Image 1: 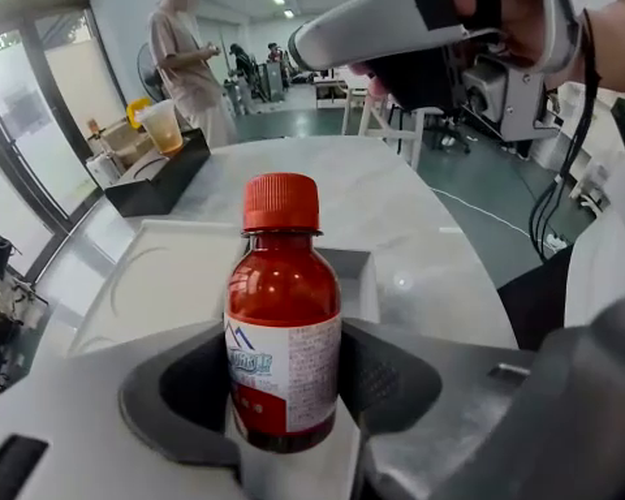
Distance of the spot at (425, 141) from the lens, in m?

1.75 meters or so.

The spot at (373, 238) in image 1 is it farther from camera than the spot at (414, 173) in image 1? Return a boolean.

False

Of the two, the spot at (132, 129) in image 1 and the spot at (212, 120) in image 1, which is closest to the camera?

The spot at (212, 120) in image 1 is nearer.

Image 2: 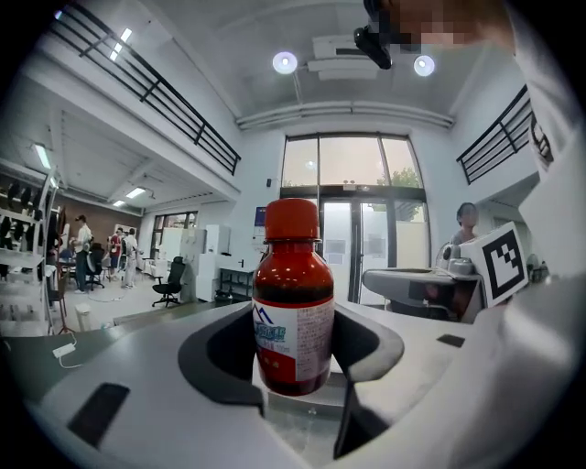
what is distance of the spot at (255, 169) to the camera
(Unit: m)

Depth: 3.29 meters.

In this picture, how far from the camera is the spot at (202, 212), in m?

3.52 meters from the camera.

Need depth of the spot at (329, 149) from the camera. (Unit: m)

About 3.23 meters.

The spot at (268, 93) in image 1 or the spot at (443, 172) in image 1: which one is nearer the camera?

Pretty sure it's the spot at (443, 172) in image 1.

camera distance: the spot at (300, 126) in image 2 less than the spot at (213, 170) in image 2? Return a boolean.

False

